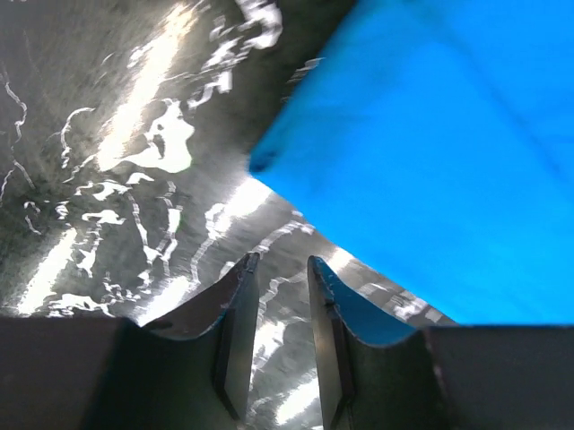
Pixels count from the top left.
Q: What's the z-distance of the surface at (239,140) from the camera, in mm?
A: 186
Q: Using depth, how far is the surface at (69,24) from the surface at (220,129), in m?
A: 0.080
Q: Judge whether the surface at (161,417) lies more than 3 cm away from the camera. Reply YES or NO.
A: YES
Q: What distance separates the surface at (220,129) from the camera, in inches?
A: 7.2
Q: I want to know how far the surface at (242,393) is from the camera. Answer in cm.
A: 9.7
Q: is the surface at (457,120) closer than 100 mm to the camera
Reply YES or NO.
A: NO
